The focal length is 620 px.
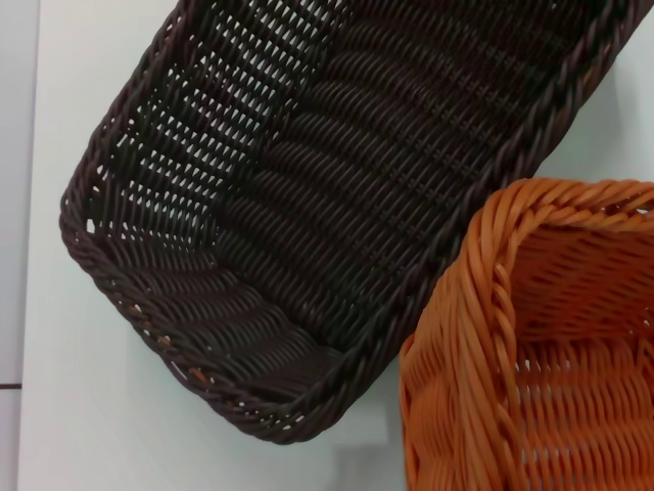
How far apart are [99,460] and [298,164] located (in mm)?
246

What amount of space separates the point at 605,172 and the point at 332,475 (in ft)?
0.759

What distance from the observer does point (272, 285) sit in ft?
1.450

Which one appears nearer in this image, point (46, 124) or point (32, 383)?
point (32, 383)

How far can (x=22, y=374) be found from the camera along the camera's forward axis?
0.464 m

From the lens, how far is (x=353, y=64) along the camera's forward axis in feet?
1.499

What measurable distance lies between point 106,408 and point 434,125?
0.294 m

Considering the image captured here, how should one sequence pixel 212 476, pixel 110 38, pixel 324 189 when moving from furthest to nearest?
pixel 110 38 > pixel 324 189 > pixel 212 476

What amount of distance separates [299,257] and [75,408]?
18.9 centimetres

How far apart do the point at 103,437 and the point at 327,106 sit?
279 millimetres

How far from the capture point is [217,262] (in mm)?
463

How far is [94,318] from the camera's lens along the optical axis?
1.467ft

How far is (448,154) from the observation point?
0.409 meters

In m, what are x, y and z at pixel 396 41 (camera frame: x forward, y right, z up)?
(0.445, 0.055, 0.147)

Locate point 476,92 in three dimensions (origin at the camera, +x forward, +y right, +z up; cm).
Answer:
(41.1, 10.3, 10.2)

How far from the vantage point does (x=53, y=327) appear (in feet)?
1.515

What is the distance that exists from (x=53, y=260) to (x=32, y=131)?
0.418 ft

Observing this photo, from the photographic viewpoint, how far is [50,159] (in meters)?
0.509

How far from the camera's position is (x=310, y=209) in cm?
44.1

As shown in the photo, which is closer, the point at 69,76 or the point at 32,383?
the point at 32,383

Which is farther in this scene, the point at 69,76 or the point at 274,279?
the point at 69,76

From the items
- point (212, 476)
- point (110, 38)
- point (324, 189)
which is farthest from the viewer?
point (110, 38)

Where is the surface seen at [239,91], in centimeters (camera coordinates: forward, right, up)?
(45.6, -5.9, 11.5)
